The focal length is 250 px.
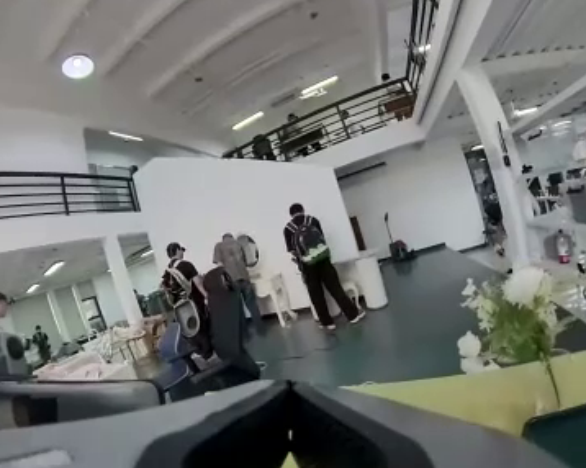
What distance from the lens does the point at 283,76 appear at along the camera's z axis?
6860mm

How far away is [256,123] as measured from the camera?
325.20 inches

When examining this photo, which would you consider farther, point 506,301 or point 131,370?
point 131,370

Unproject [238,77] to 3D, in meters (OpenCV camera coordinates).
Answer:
(-1.496, -4.382, 6.307)

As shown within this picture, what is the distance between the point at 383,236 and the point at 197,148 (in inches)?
227.69

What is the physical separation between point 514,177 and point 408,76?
3587mm

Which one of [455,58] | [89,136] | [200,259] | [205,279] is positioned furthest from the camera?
[89,136]

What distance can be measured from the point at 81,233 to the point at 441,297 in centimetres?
551.7

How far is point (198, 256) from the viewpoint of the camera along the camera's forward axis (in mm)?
4269

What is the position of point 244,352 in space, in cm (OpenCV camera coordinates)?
(-30.3, 73.7, 141.4)

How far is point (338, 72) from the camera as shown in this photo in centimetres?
729.4

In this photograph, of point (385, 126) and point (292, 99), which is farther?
point (292, 99)

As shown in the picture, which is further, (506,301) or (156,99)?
(156,99)

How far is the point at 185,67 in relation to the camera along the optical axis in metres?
5.201

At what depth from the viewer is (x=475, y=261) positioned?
3527 mm

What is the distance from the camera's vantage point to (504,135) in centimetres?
186.5

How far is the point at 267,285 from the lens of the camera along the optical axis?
355.3 cm

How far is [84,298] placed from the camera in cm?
676.1

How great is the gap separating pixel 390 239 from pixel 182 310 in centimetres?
477.0

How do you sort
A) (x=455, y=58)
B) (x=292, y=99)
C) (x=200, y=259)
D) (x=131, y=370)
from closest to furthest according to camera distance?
(x=131, y=370), (x=455, y=58), (x=200, y=259), (x=292, y=99)

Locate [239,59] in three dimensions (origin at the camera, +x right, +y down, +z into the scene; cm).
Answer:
(-133.8, -451.9, 569.9)

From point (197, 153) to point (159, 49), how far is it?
3.170 metres

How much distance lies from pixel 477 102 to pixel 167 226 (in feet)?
16.404
